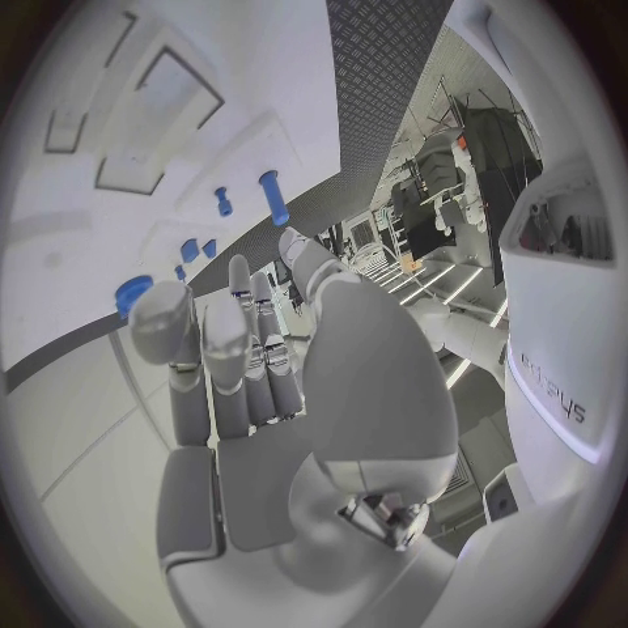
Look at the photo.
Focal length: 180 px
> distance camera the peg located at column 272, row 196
0.153 meters
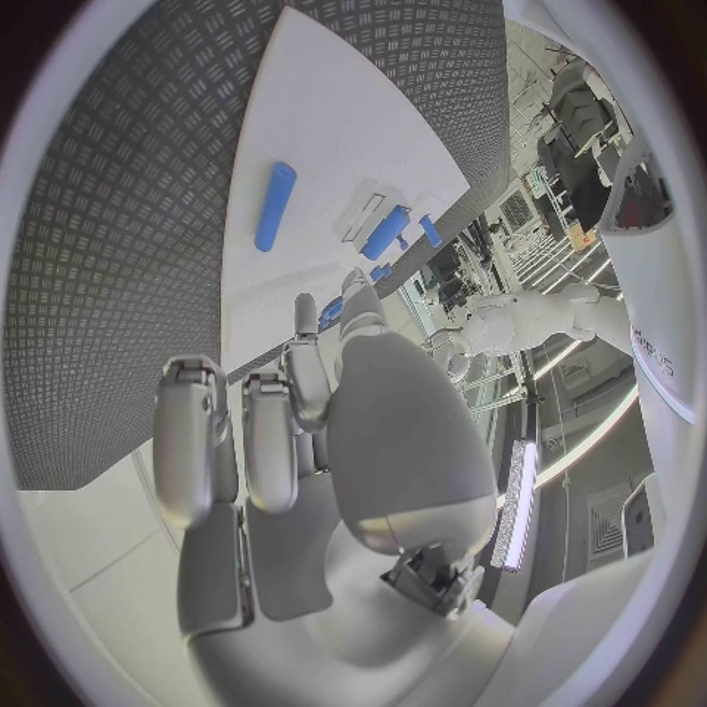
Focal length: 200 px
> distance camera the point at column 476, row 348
0.353 meters
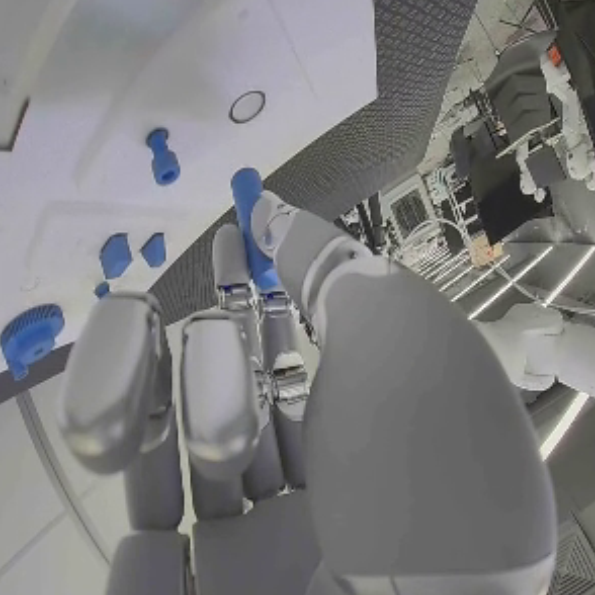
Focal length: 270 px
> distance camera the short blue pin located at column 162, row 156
0.118 meters
